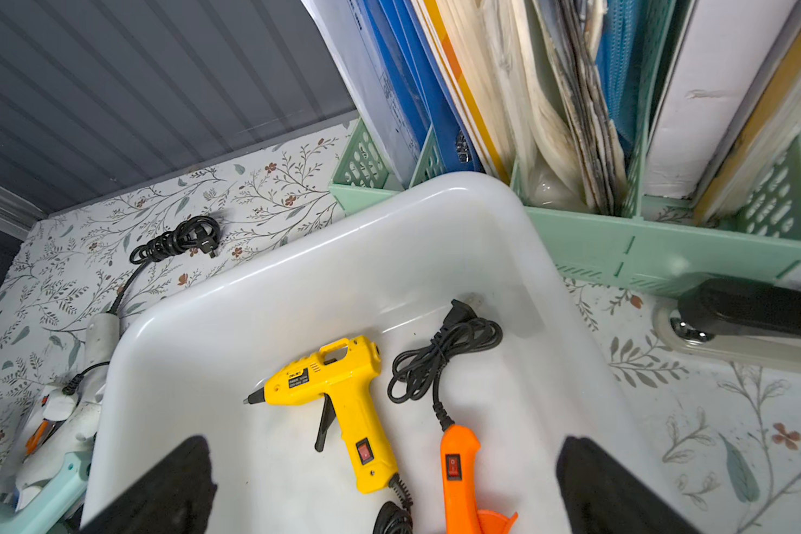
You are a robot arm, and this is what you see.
Prompt: Looking at this frame, how far are the fingertips from the stapler at pixel 788,329 in mm? Roughly is fine.
Response: 263

Prompt: Is the storage box at pixel 282,267 positioned to the left or right of the gripper in this frame?
Response: left

Prompt: Which direction, left or right, aligns the end effector with the yellow glue gun at pixel 337,385?
Response: left

Prompt: Is the gripper going to be short of the yellow glue gun at pixel 337,385 even after moving 200 millimetres in the direction it points? (yes/no)
Response: No.

Prompt: how far forward along the tool axis is the storage box at pixel 282,267 relative to the finger tips
Give it in mm. Roughly is fine.
Response: 172

